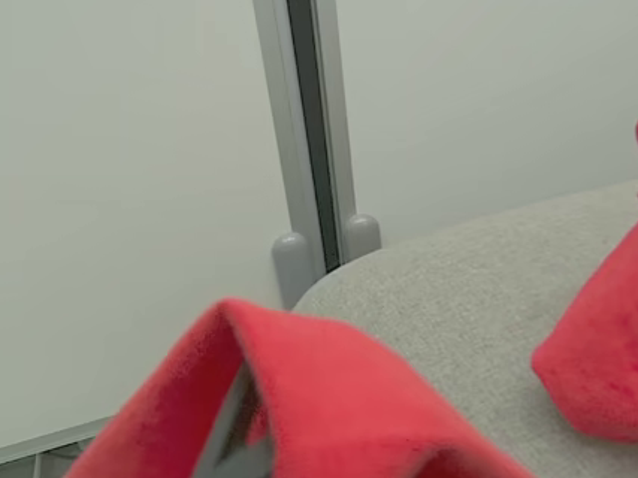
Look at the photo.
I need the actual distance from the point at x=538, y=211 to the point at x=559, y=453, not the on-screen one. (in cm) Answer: Approximately 25.1 cm.
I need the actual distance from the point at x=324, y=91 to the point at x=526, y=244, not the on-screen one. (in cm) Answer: Approximately 35.5 cm.
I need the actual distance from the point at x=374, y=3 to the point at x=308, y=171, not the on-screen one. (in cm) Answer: Approximately 17.2 cm.
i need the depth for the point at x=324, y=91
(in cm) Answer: The point at x=324, y=91 sits about 74.2 cm away.
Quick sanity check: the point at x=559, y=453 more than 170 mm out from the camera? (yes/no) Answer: Yes.
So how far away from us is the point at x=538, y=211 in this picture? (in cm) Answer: Roughly 50.4 cm from the viewpoint.
